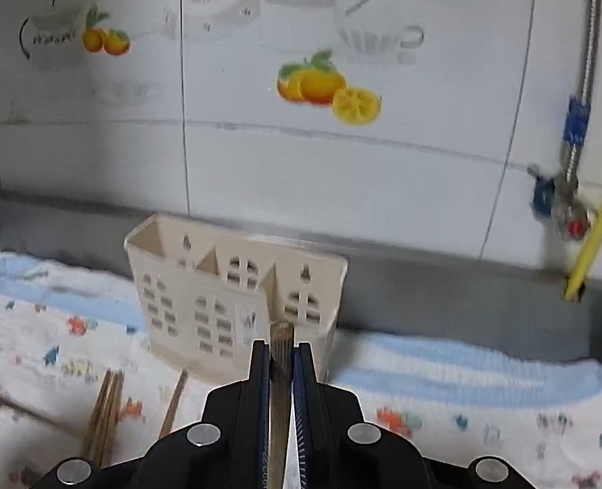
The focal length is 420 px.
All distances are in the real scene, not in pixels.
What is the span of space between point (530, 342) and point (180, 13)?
53.2 centimetres

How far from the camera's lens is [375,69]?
1.162ft

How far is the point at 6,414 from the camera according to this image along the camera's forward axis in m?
0.324

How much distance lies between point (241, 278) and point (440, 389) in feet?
0.789

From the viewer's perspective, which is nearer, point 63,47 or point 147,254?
point 147,254

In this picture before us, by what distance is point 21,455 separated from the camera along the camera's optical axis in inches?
11.46

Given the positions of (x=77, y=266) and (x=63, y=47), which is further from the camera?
(x=77, y=266)

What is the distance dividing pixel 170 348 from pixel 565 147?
0.439 m

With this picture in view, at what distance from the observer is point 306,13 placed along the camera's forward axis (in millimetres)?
337

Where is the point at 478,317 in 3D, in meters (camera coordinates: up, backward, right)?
(-0.082, -0.437, 0.202)

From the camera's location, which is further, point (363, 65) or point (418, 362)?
point (418, 362)

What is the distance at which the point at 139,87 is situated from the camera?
15.81 inches

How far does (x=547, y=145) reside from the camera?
0.351 m

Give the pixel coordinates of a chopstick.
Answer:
[281,332]

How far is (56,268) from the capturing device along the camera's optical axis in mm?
493

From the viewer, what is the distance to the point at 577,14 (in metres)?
0.279

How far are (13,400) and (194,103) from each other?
1.222 ft

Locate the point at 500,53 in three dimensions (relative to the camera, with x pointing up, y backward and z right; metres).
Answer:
(0.173, -0.320, 0.184)
